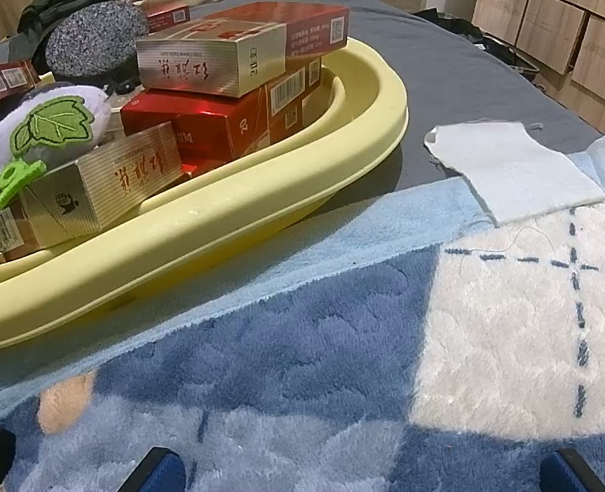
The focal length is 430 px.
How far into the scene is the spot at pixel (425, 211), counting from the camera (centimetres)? 17.5 centimetres
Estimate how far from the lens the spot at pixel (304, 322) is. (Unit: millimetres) 137 millimetres
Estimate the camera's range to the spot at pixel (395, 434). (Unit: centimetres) 10.8 centimetres
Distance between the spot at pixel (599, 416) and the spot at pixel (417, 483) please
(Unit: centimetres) 6.3 centimetres
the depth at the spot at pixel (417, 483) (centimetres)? 9.7 centimetres
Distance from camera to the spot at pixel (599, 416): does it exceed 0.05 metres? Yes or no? yes
